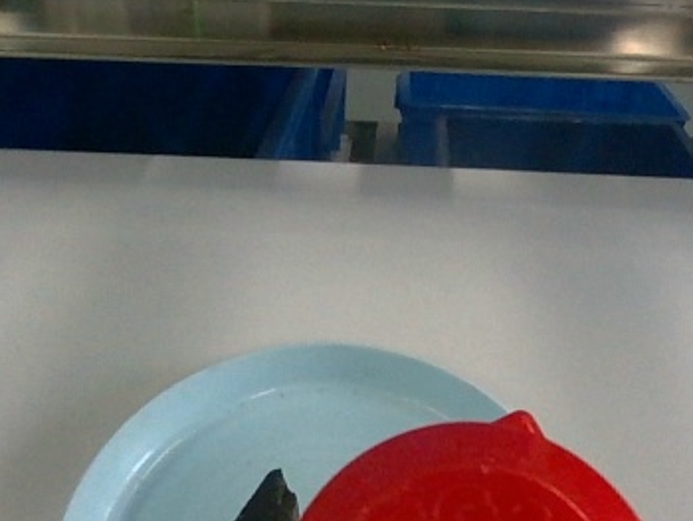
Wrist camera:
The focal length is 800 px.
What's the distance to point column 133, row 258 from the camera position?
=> Maybe 16.4 in.
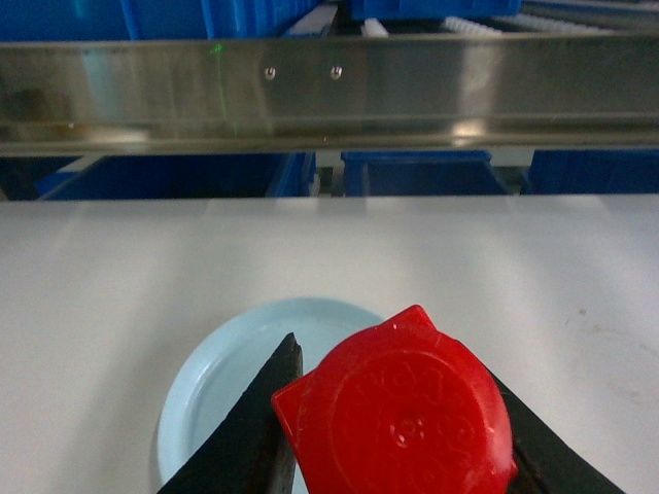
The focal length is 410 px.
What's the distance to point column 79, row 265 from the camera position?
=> Maybe 15.9 in.
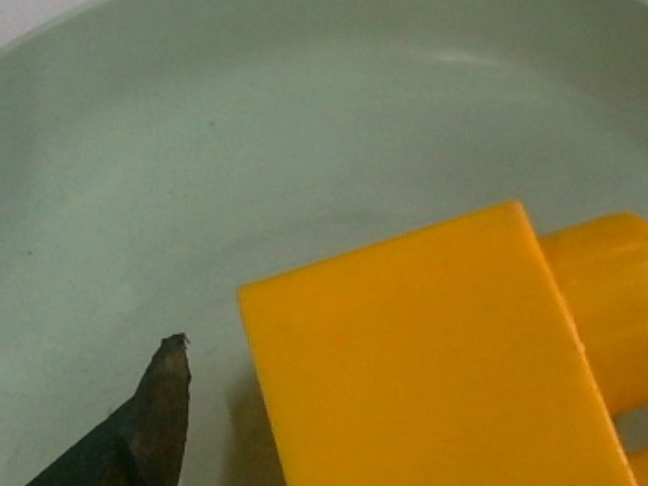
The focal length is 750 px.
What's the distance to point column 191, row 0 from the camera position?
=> Maybe 4.9 in.
